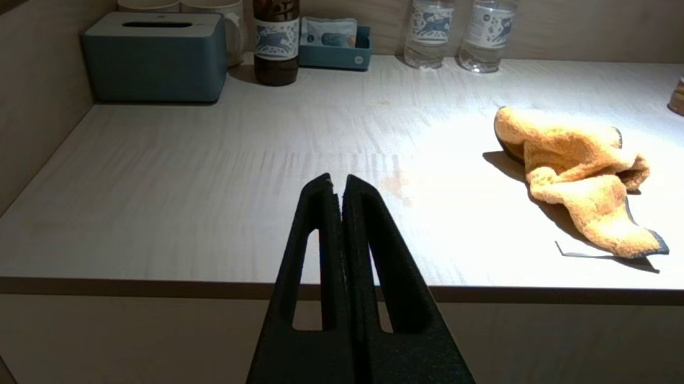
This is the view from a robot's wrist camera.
- Distance from camera: which is greater, the spot at (x=24, y=252) or the spot at (x=49, y=166)?
- the spot at (x=49, y=166)
- Work out how far the spot at (x=498, y=271) is from the spot at (x=24, y=252).
- 397 mm
- depth from camera for the spot at (x=498, y=271)
- 395 mm
- So is the spot at (x=216, y=68) further from the camera than 300 mm, would you say? (yes/no)
- yes
- Check if the spot at (x=299, y=129) is closer to camera than the spot at (x=396, y=49). (yes/no)
- yes
- If I'm looking through this camera, how far away is the spot at (x=83, y=376)?
- 418 mm
